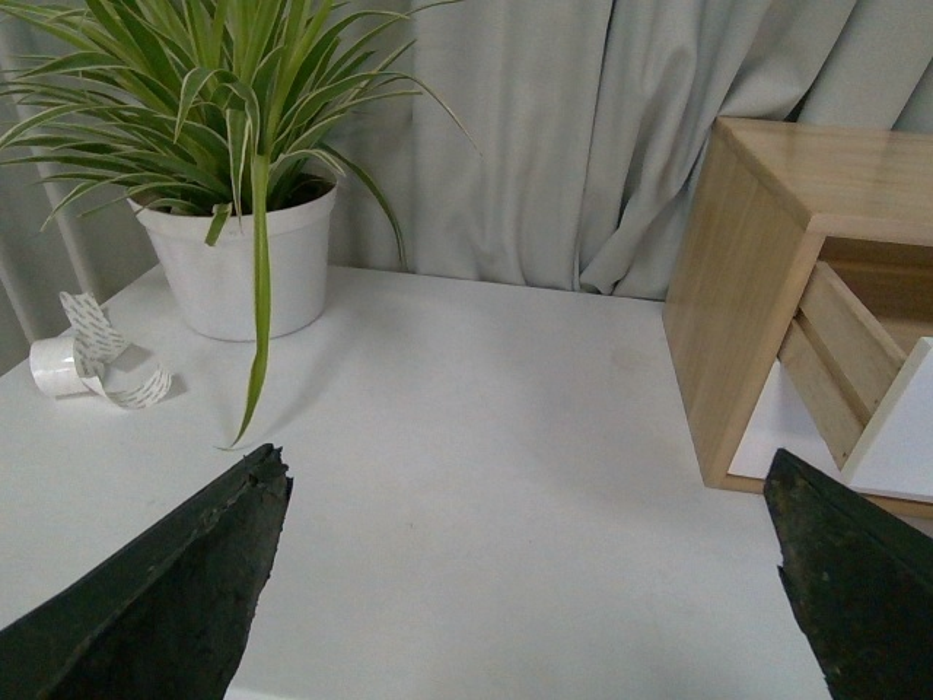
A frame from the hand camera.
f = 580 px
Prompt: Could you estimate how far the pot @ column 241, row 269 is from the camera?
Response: About 479 millimetres.

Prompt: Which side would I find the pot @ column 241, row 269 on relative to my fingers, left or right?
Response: Left.

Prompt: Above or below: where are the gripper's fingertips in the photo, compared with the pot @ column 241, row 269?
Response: Below.

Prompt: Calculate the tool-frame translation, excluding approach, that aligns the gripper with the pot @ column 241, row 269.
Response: Left by 195 millimetres; down by 109 millimetres.

